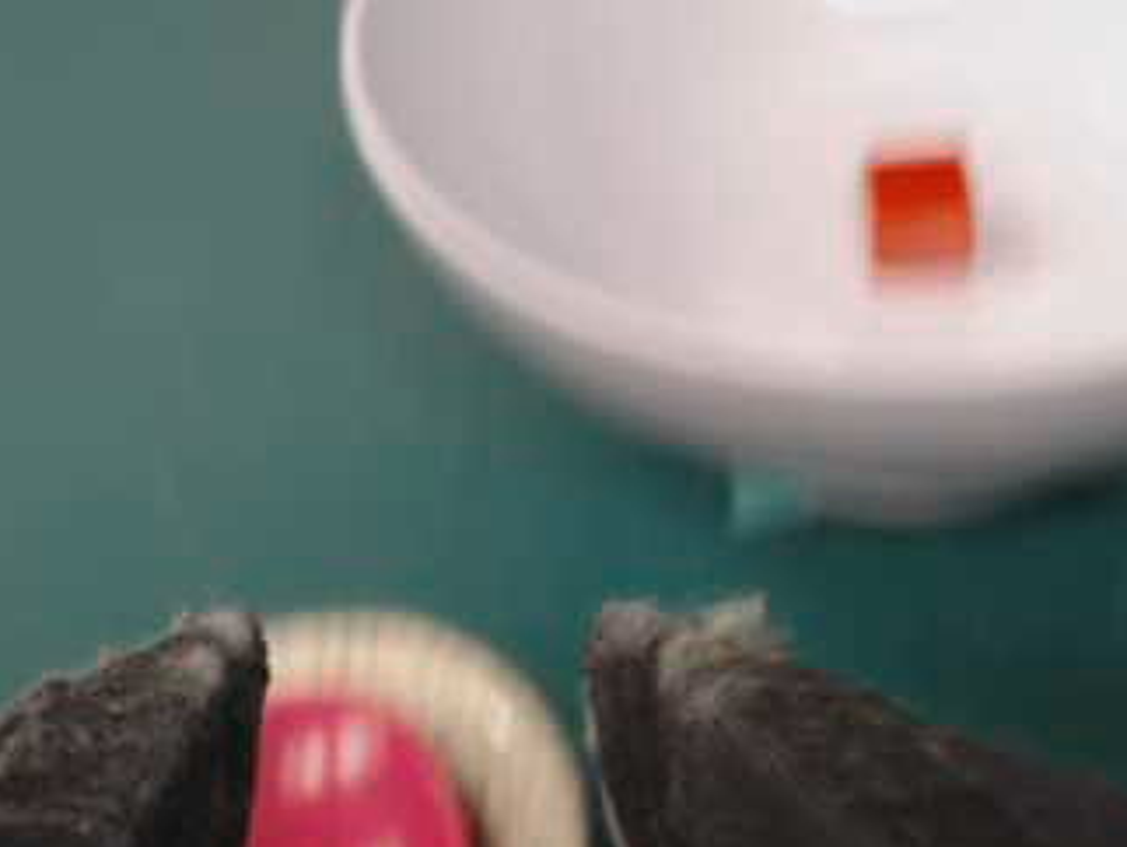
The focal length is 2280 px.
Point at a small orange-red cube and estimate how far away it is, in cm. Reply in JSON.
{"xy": [918, 190], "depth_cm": 32.5}
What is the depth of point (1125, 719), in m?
0.29
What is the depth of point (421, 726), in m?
0.28
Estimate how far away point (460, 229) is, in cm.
27.5
